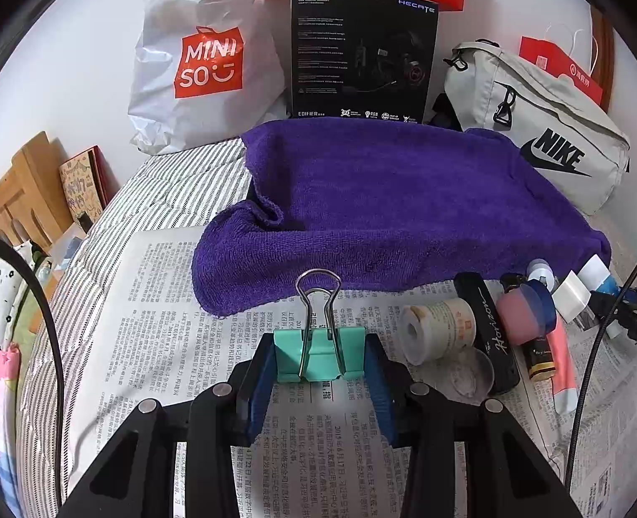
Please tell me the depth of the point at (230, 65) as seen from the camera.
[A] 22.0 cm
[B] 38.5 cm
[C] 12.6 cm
A
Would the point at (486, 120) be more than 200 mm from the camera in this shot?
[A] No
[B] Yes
B
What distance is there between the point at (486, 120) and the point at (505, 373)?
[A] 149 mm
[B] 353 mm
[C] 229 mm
B
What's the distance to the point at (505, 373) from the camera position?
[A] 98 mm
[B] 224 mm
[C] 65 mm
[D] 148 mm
A
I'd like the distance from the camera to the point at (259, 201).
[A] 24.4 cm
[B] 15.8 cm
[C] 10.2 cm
B
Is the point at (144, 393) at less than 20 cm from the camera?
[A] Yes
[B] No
A
